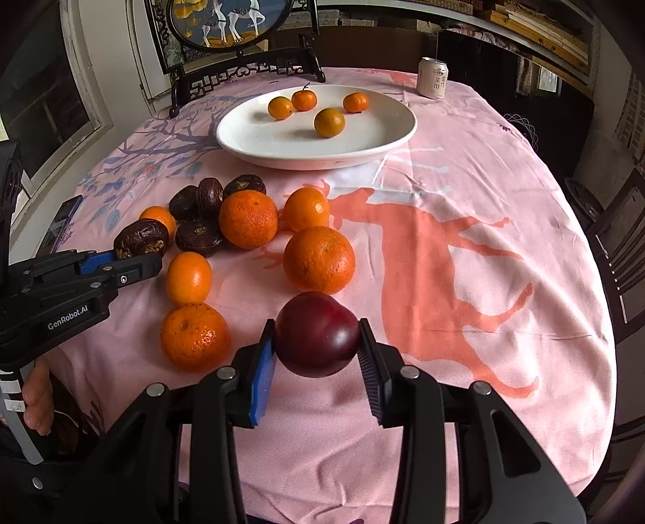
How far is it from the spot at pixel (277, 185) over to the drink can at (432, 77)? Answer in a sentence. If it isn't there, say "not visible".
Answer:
It comes to 42.1 centimeters.
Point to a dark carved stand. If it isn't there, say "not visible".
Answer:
(242, 73)
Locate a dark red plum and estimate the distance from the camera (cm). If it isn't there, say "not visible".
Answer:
(317, 335), 9.8 centimeters
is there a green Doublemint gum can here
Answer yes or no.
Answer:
No
